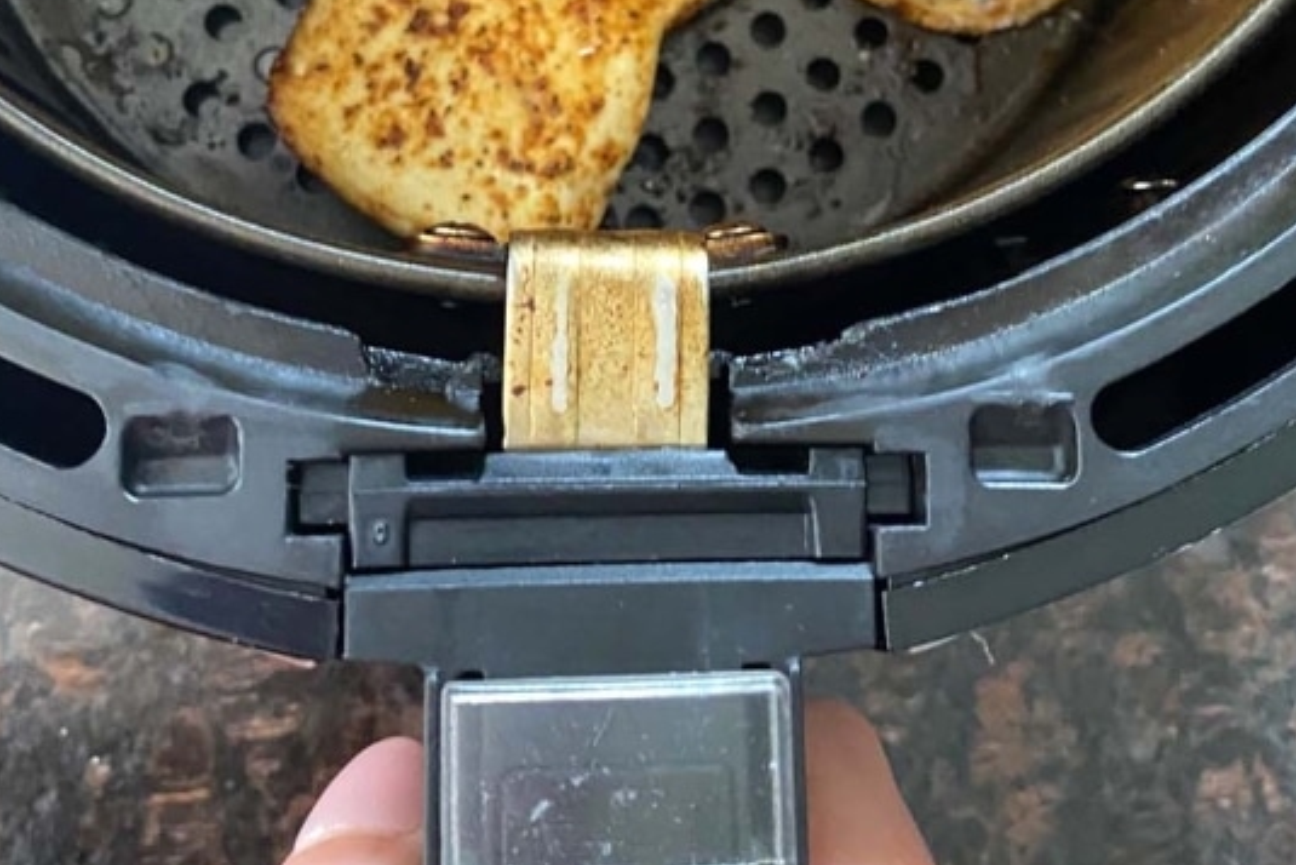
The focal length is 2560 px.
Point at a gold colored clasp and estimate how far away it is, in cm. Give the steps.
Position in the image: (606, 340)
Endpoints: (592, 447), (623, 233)
Size in the image = sqrt((623 - 592)^2 + (447 - 233)^2) = 216 px
Real size ≈ 2.6 cm
Depth = focal length * real size / size in the image = 2560 * 2.6 / 216 = 30.8 cm
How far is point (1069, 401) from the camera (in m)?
0.310
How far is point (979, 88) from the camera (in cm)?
45.6
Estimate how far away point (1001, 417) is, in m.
0.310
